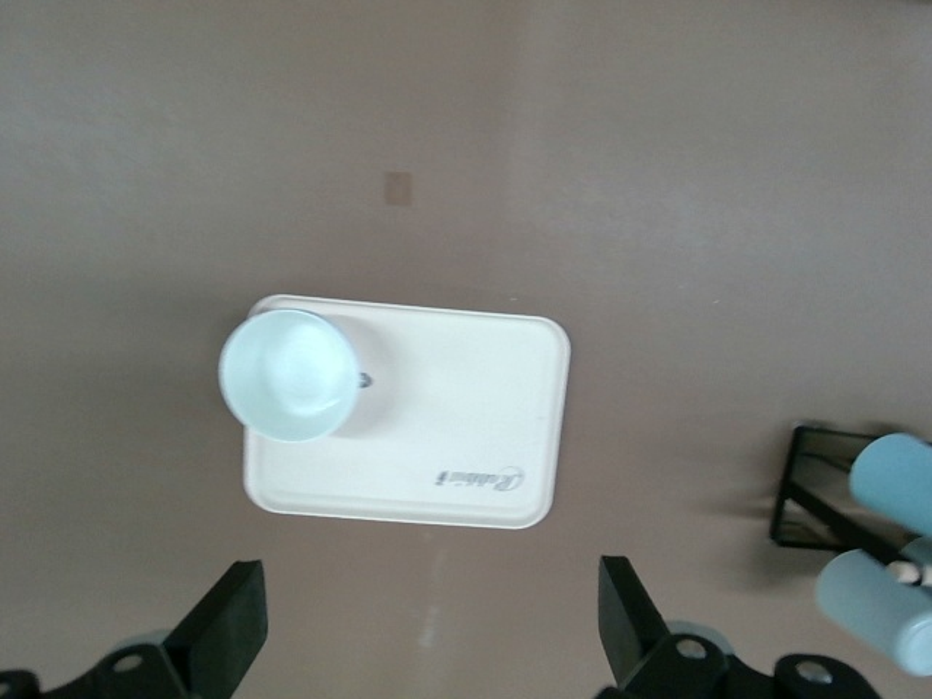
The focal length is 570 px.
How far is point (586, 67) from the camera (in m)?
0.504
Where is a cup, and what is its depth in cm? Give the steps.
Position in the image: (290, 376)
Endpoints: (219, 376), (361, 376)
Size in pixels = 361 − 219 = 142 px
Actual size ≈ 12.4 cm
Depth = focal length × actual size ÷ size in pixels = 570 × 12.4 ÷ 142 = 49.8 cm
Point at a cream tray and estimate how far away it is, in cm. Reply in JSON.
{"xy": [452, 415], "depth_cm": 55.9}
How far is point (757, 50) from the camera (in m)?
0.507
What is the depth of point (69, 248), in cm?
51.6
